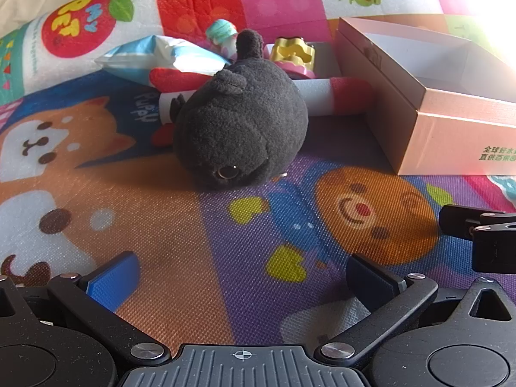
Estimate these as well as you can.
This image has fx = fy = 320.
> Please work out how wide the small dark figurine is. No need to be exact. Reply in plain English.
The real-world width of the small dark figurine is close to 8 cm.
